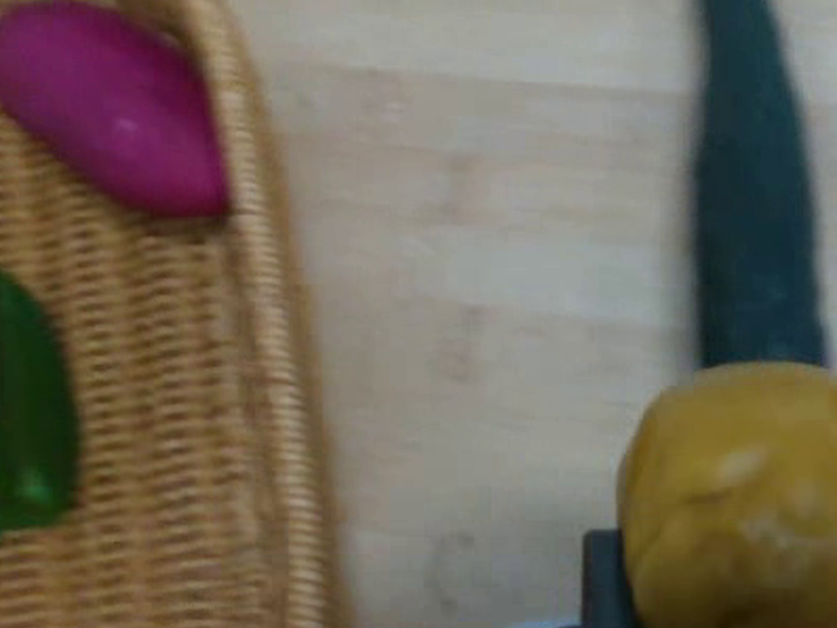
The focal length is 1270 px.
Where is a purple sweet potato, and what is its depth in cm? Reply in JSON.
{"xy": [98, 85], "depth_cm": 36.2}
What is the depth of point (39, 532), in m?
0.389
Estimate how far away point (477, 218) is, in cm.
38.7
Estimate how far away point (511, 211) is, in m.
0.385
